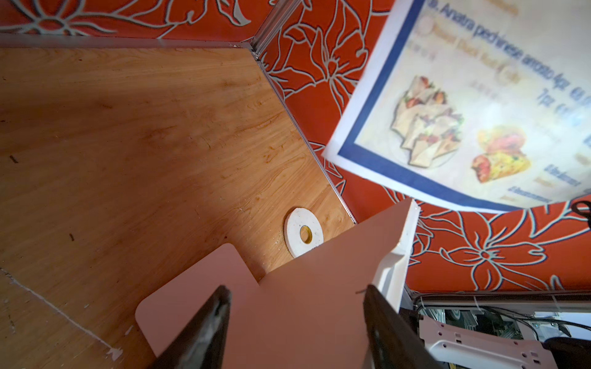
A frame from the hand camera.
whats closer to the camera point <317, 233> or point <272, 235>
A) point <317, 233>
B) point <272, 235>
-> B
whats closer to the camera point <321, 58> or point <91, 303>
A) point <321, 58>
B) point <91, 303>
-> B
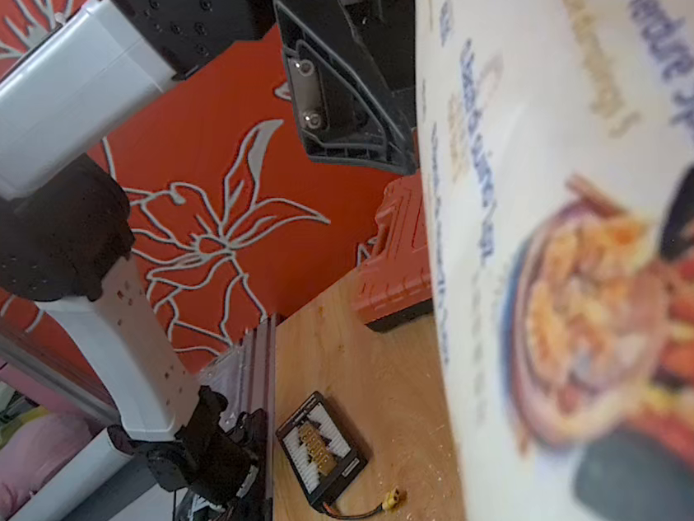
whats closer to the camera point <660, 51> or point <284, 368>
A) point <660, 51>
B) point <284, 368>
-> A
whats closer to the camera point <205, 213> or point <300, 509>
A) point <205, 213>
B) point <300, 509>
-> B
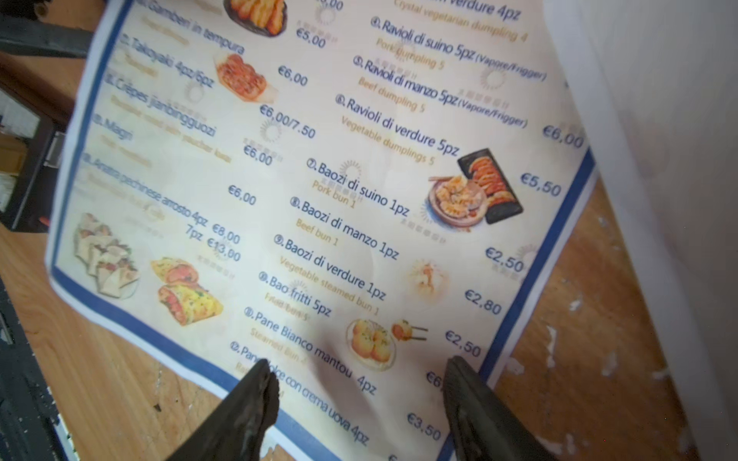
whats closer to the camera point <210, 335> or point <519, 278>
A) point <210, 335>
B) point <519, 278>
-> B
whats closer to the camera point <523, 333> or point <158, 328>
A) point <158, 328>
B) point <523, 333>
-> B
